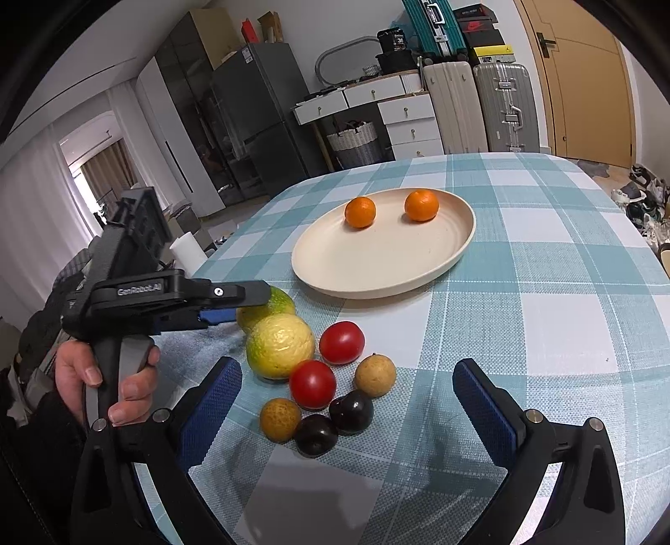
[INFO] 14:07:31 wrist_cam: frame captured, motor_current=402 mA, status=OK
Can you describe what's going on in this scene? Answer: Two grippers reach over a table with a blue and white checked tablecloth, where a plate and a group of small round fruits are laid out. A hand is holding the gripper on the left. Suitcases, a white desk, a dark fridge and a wooden door can be seen in the room behind.
is the point at pixel (545, 327) closer than 0.06 m to the camera
(yes/no) Answer: no
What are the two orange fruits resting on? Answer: They are resting on the cream-coloured plate.
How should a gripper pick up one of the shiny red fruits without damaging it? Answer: Gently, with a light squeeze.
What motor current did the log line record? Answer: The log line recorded a motor current of 402 mA.
